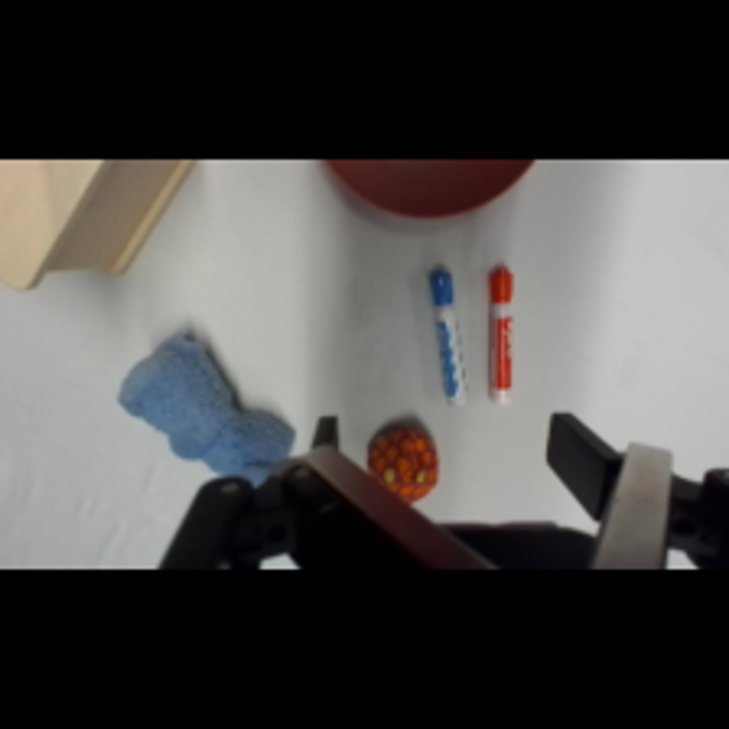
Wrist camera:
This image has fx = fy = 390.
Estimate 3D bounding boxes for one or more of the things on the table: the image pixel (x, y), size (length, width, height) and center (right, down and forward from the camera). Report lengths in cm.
- blue cloth: [177, 388], [13.4, 7.0, 7.3], [-13.0, 4.3, 33.9] cm

